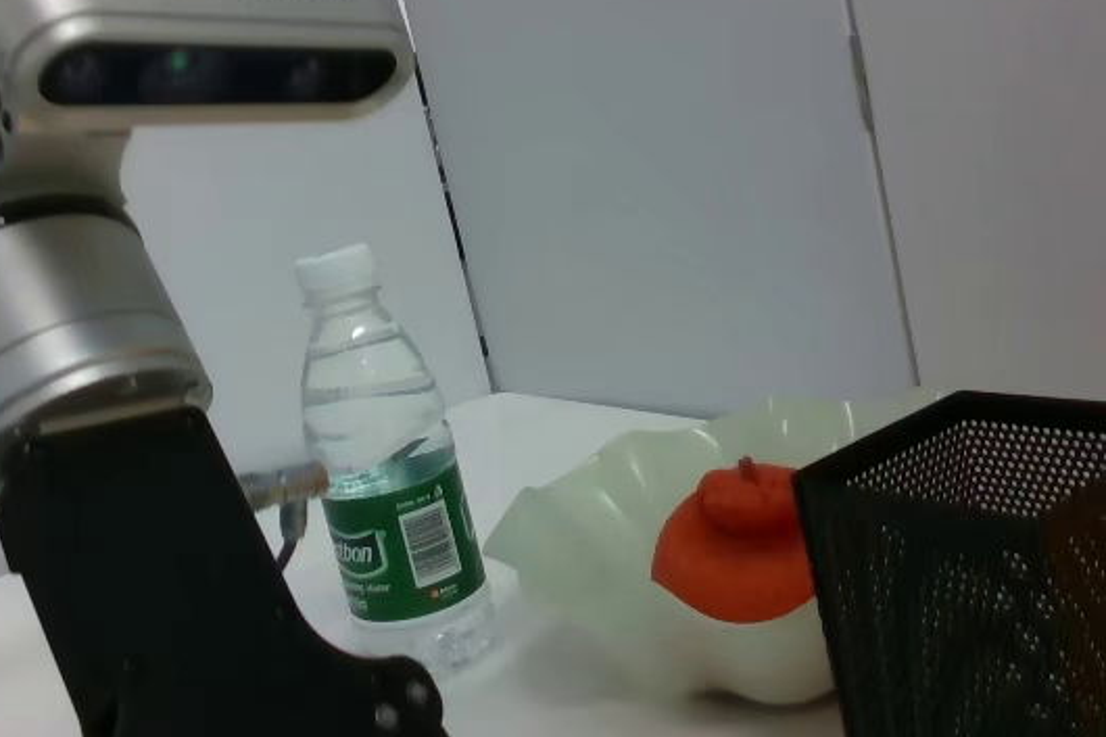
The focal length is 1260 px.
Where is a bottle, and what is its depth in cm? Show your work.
Pixel: (393, 506)
Opposite edges: (332, 253), (438, 674)
Apparent size = √((438 − 332)² + (674 − 253)²) = 434 px
Physical size ≈ 17.8 cm
Distance from the camera = focal length × physical size / apparent size = 1260 × 17.8 / 434 = 51.7 cm
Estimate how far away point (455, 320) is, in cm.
99.0
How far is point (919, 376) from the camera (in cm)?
64.3
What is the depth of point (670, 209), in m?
0.77
